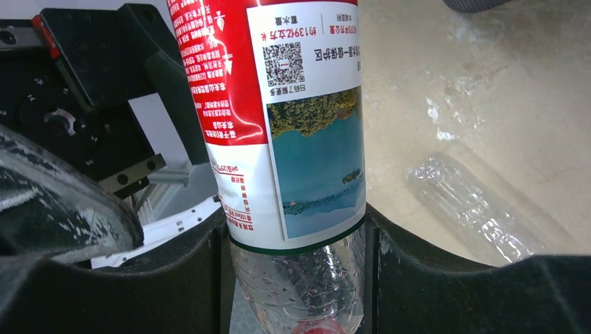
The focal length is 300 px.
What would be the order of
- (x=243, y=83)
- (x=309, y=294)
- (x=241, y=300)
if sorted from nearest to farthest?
(x=243, y=83) < (x=309, y=294) < (x=241, y=300)

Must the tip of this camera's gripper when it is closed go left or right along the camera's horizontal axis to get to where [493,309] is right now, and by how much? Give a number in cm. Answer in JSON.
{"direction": "right", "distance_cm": 3.0}

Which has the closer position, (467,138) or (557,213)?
(557,213)

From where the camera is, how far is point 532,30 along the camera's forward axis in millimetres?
357

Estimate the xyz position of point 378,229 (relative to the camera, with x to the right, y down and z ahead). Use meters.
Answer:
(0.026, 0.019, 0.100)

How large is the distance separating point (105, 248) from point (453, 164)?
0.416 meters

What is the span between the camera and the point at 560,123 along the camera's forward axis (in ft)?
1.107

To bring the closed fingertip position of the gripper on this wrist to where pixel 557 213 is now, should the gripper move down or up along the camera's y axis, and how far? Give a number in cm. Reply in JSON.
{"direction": "down", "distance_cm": 3.3}

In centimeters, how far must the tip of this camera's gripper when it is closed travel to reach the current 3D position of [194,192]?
69.7

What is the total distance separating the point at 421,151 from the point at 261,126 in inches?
15.60

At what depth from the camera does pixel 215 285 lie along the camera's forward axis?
93 mm

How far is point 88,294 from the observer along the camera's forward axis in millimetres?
43

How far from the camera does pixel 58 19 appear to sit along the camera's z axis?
0.146 meters

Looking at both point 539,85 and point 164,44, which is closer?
point 164,44

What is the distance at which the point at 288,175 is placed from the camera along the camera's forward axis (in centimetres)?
8.8

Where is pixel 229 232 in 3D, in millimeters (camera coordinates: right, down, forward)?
(-26, 23, 110)

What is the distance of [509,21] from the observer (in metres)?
0.372

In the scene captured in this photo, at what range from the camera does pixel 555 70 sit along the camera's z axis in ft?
1.123

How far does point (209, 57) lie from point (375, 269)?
0.083 metres

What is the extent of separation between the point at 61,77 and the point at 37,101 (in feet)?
0.060

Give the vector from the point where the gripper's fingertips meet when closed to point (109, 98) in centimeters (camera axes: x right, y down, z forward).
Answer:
(-10.1, -5.5, 0.9)

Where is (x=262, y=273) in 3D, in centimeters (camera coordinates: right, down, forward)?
(-1.3, 3.6, 10.4)

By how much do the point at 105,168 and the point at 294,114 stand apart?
0.131 meters

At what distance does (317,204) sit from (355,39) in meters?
0.052

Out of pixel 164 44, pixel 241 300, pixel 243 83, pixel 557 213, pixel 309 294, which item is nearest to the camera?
pixel 243 83

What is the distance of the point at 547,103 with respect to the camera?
34.5cm

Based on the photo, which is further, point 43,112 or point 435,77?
point 435,77
